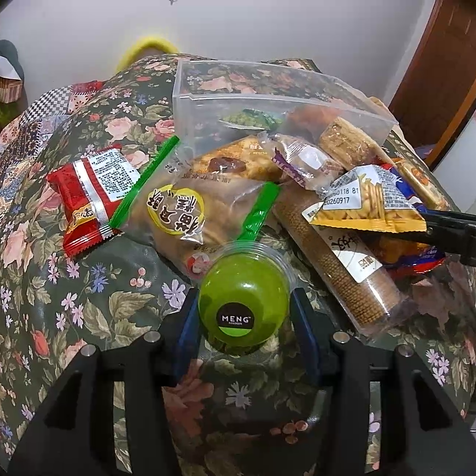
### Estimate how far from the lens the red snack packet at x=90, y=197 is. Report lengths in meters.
Roughly 0.143 m from the viewpoint.

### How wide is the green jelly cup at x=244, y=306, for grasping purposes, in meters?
roughly 0.043 m

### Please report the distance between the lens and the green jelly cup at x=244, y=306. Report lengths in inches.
Roughly 3.7 in.

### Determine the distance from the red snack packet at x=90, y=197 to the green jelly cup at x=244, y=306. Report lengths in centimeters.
Best guess: 14.5 cm.

